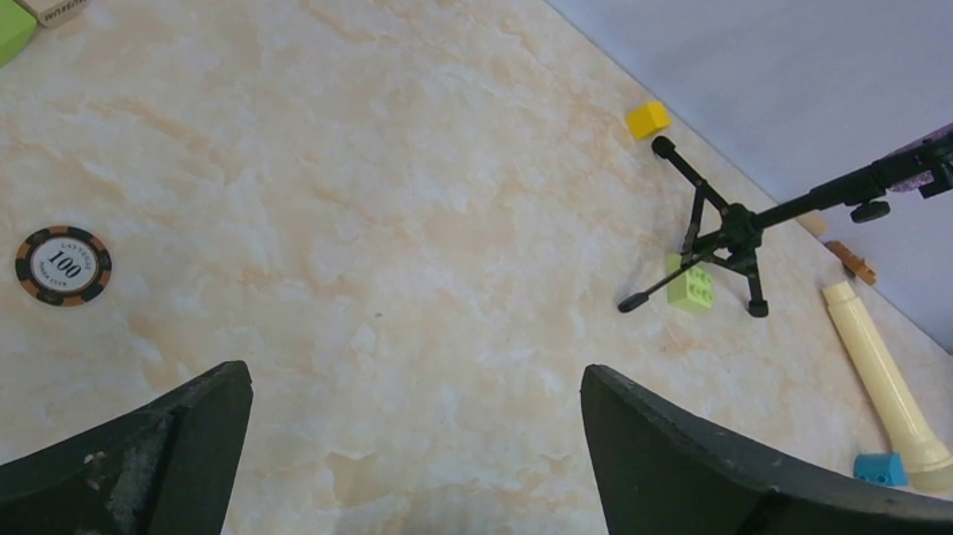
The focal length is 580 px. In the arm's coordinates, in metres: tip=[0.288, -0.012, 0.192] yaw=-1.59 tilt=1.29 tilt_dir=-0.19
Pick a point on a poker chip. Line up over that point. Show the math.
Poker chip: pixel (62, 254)
Where the gripper would land: (235, 453)
Offset right in the image ≈ -0.093 m
Offset up in the image ≈ 0.086 m
Image right, in the arm's axes = (cos(yaw), sin(yaw)) = (cos(-1.59), sin(-1.59)) = (-0.019, -1.000)
Image up, in the arm's axes = (-sin(yaw), cos(yaw)) = (1.000, -0.019)
Move = offset right * image right + offset up * image up = -0.093 * (-0.019, -1.000) + 0.086 * (1.000, -0.019) = (0.088, 0.091) m
New position = tip + move = (0.288, -0.012) + (0.088, 0.091) = (0.376, 0.079) m
Distance to move = sqrt(0.088^2 + 0.091^2) = 0.127 m
Lined up before the move (within 0.02 m)? 0.127 >= 0.02, so no
